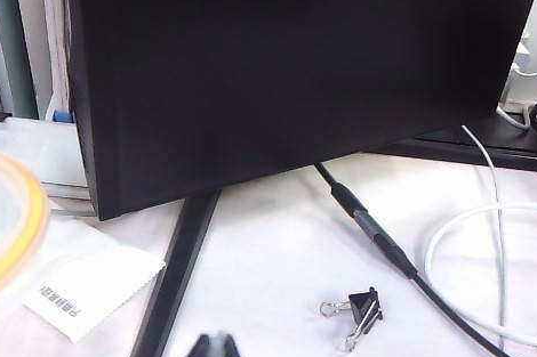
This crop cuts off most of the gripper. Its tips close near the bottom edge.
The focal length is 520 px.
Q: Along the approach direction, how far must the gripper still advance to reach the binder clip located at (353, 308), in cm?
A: Approx. 15.4 cm
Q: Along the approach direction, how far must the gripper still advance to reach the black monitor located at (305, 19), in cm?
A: Approx. 24.4 cm
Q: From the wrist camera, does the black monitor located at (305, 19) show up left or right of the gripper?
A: Right
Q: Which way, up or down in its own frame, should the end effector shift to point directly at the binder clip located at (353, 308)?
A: Down
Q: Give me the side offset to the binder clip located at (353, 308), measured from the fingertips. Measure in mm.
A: 57 mm to the right
